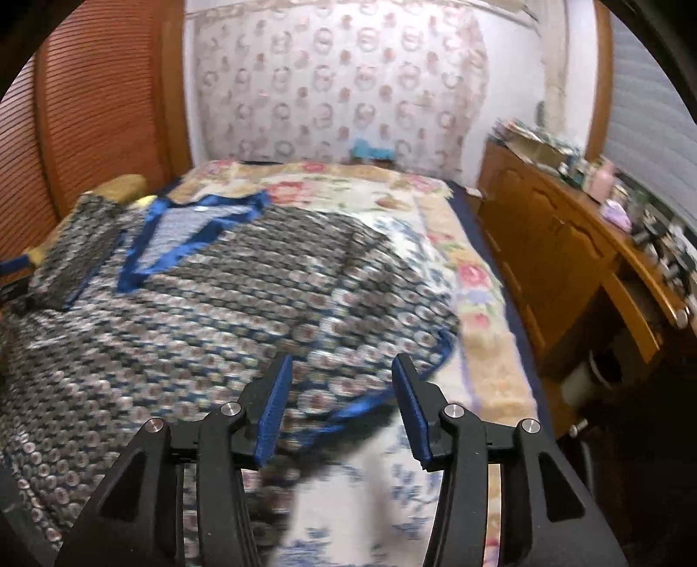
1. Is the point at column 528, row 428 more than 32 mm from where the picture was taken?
Yes
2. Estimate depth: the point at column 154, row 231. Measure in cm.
34.5 cm
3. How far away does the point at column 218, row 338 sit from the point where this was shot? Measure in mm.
210 mm
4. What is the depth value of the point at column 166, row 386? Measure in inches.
6.7 in
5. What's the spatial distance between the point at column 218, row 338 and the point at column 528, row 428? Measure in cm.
22.2 cm
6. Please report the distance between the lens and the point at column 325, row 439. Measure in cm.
15.3 cm
